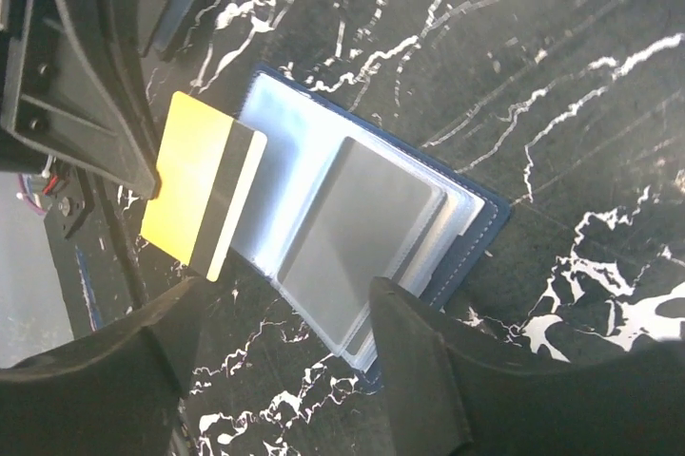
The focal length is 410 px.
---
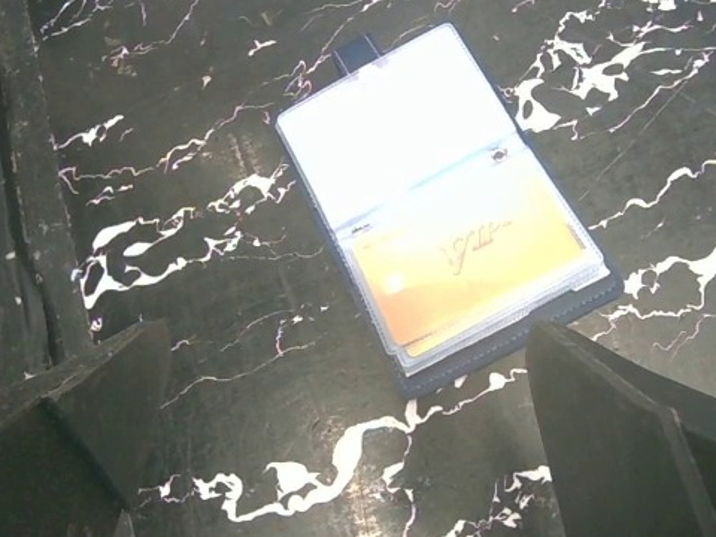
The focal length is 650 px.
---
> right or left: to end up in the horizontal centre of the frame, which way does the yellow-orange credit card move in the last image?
left
